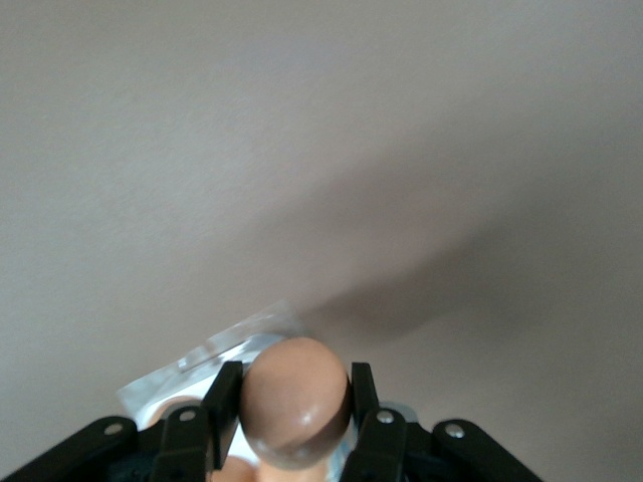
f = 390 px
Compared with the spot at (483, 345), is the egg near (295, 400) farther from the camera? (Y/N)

N.

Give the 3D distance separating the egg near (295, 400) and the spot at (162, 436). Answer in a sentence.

The straight-line distance between the egg near (295, 400) and the spot at (162, 436) is 4.3 centimetres.

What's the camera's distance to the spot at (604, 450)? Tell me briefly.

The camera depth at the spot at (604, 450) is 26.2 centimetres.

